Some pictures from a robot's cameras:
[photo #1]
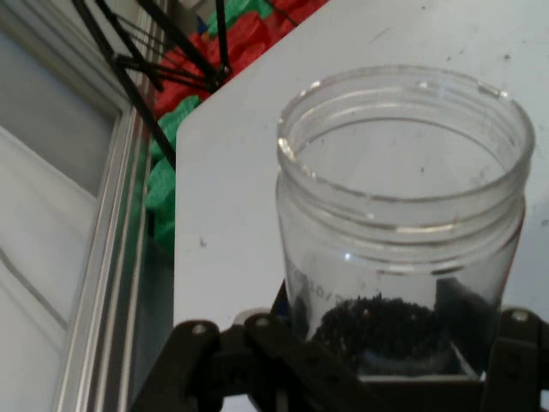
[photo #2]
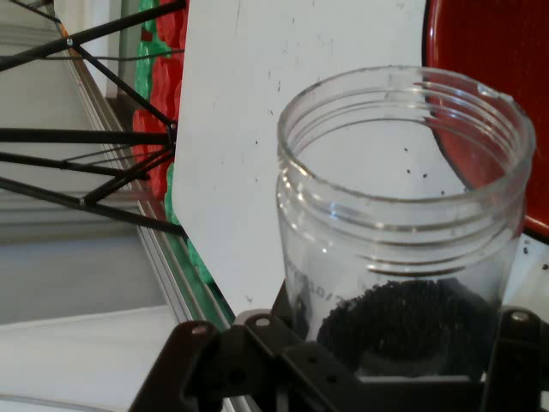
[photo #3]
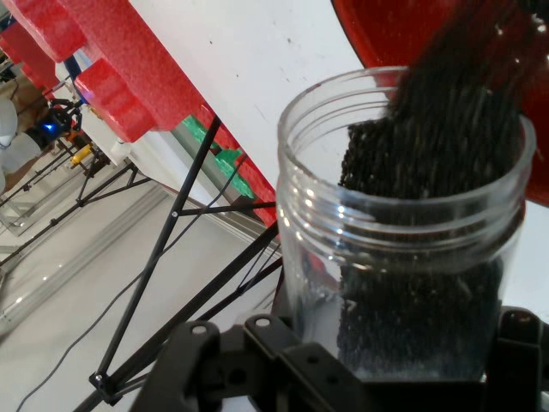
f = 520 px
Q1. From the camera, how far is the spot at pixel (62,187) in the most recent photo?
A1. 3560 millimeters

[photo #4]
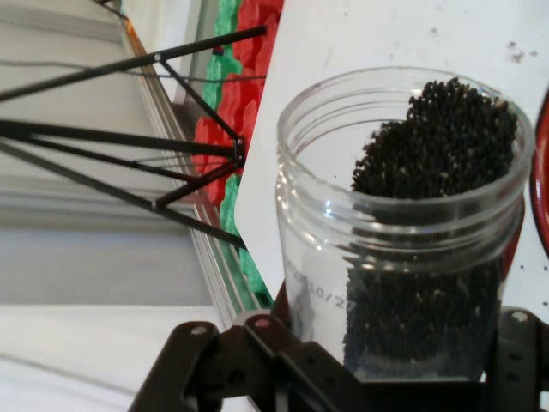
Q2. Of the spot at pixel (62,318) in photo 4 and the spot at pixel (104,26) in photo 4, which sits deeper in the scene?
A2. the spot at pixel (104,26) in photo 4

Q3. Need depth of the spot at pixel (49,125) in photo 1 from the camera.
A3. 859 millimeters

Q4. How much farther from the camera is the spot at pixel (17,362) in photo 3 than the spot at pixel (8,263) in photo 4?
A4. 1322 millimeters

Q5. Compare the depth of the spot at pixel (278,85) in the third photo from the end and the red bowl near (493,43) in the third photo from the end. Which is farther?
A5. the spot at pixel (278,85) in the third photo from the end

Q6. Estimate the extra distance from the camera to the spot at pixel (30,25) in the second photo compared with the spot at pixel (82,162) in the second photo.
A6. 1303 millimeters

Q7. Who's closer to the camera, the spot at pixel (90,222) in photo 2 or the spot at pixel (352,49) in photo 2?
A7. the spot at pixel (352,49) in photo 2

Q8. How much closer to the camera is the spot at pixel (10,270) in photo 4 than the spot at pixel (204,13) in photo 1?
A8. 300 millimeters

